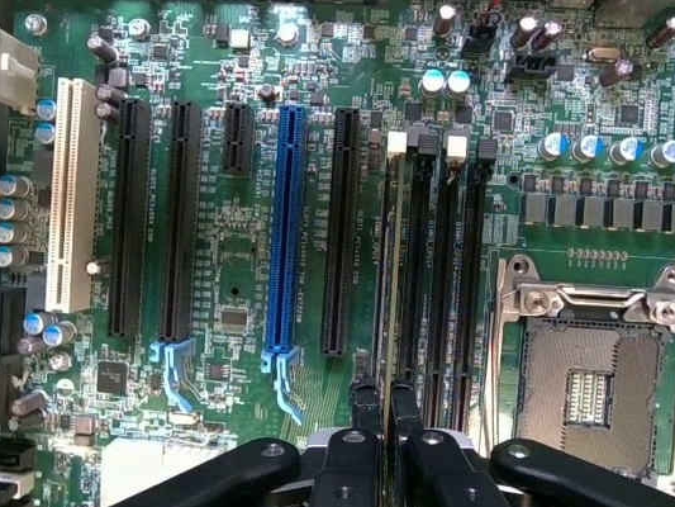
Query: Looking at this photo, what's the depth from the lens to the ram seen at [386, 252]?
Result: 187 millimetres.
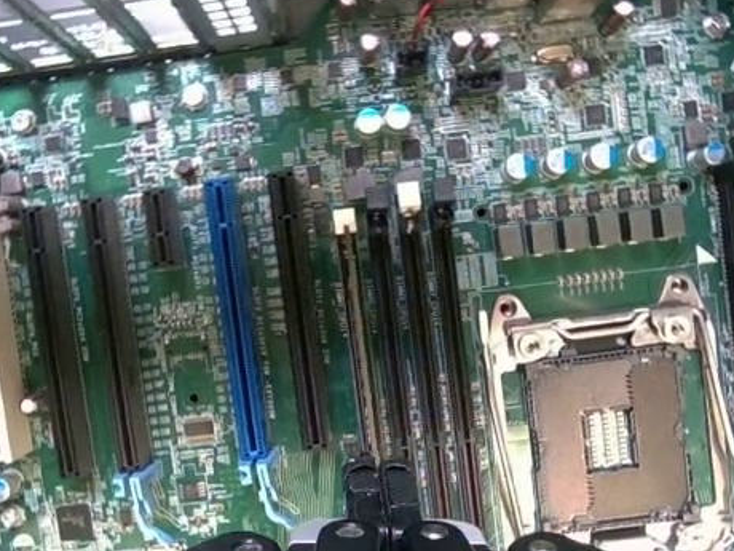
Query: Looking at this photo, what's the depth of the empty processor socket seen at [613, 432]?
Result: 210 millimetres.
